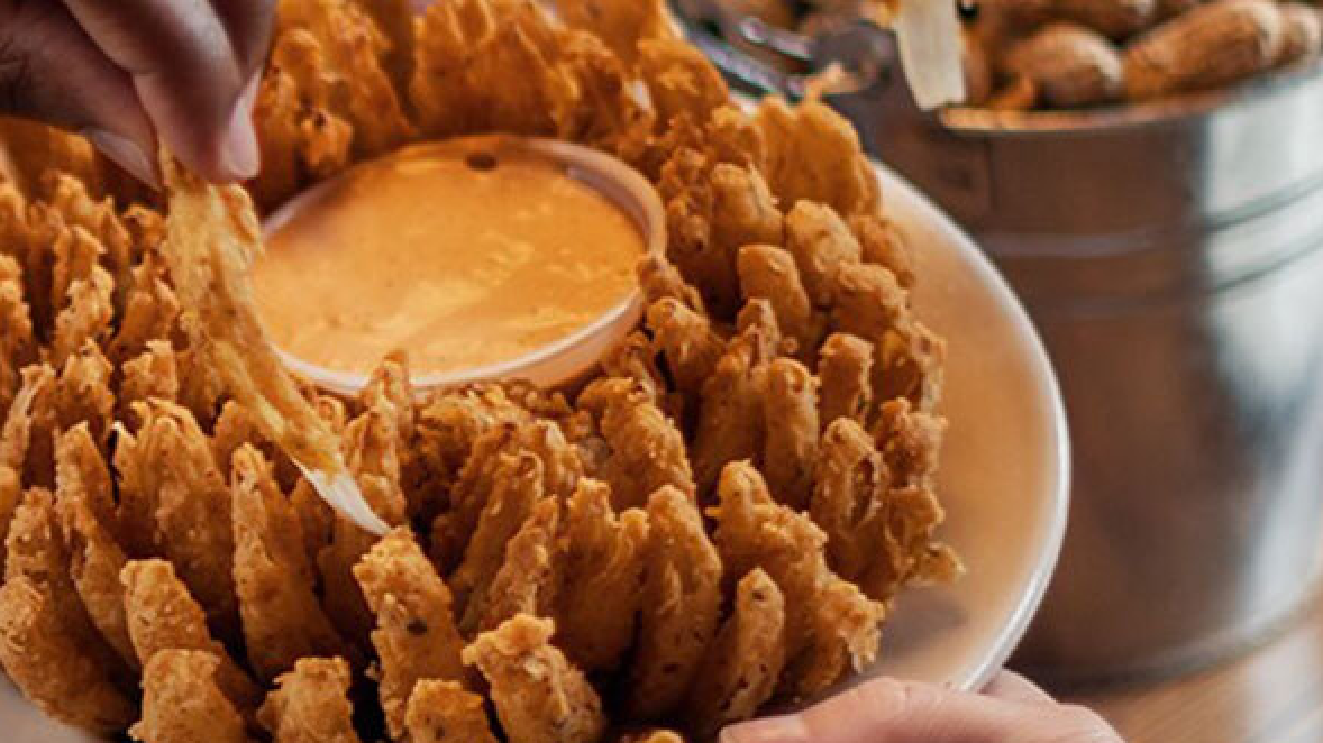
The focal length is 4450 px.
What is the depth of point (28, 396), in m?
0.814
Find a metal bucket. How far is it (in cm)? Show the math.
Pixel: (1180, 319)
Edges: (1169, 104), (1196, 663)
Span in pixels = sqrt((1196 - 1169)**2 + (663 - 104)**2) = 560 px
True span ~ 12.0 cm
Depth = focal length * true span / span in pixels = 4450 * 12.0 / 560 = 95.4 cm
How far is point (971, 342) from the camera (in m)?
0.872
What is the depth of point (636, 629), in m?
0.795
